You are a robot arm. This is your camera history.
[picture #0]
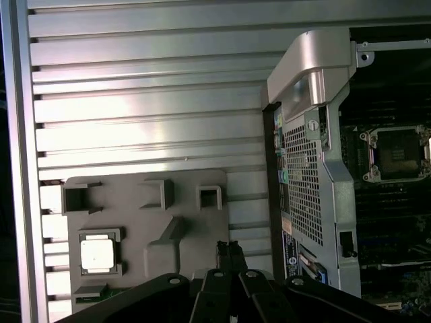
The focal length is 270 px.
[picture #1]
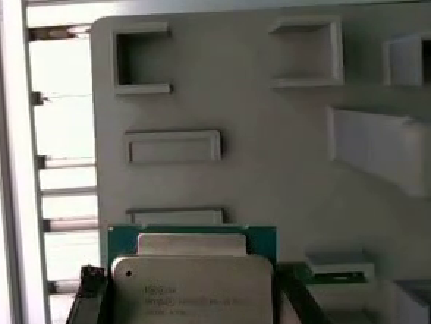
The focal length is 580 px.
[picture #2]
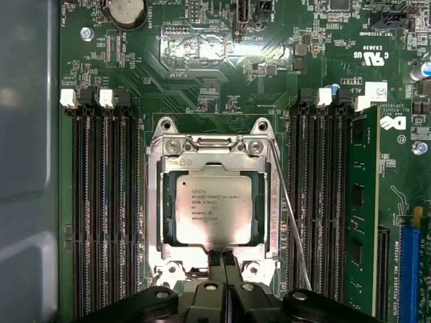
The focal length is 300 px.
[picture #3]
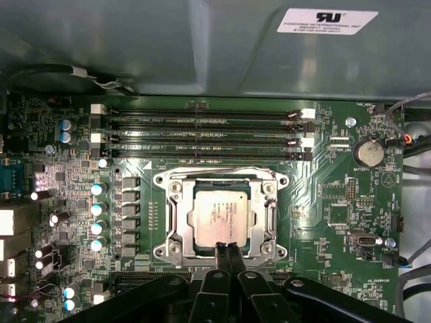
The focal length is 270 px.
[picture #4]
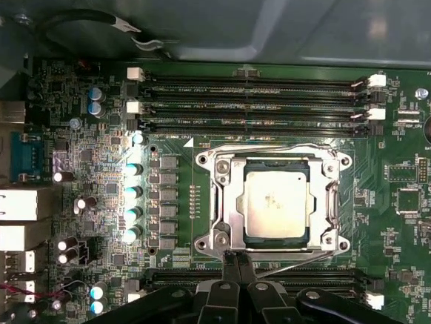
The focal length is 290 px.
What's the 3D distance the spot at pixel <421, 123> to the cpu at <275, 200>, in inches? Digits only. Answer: 4.6
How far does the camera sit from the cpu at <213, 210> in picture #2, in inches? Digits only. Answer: 6.6
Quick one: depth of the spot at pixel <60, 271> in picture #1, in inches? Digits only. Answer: 14.4
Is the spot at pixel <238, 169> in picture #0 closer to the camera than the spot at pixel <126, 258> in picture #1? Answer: nope
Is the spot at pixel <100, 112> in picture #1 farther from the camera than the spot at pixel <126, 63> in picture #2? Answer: yep
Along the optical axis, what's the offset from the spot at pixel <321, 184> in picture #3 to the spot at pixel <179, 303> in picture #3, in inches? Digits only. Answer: -4.2
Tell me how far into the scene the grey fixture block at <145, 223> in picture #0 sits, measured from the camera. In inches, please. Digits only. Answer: 14.3
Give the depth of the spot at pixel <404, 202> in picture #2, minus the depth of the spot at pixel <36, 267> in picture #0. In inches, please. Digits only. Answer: -7.3
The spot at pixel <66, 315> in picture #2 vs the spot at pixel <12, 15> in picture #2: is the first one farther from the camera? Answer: yep
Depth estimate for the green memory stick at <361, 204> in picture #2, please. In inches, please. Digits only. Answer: 6.2
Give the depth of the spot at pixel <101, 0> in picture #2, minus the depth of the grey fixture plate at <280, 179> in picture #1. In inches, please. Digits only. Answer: -7.5
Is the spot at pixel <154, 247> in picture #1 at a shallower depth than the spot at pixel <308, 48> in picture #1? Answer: yep
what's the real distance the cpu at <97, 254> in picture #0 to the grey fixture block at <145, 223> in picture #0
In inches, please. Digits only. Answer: 2.8
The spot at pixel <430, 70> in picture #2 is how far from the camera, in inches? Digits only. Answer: 6.7
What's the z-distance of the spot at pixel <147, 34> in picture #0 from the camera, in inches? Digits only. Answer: 14.6
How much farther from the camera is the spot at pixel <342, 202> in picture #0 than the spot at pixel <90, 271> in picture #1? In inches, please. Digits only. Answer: 2.0
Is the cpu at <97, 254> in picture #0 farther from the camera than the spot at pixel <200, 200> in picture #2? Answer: yep
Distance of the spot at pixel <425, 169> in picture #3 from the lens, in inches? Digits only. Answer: 9.0
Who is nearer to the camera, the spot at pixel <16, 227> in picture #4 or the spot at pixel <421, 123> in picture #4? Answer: spot at pixel <16, 227> in picture #4
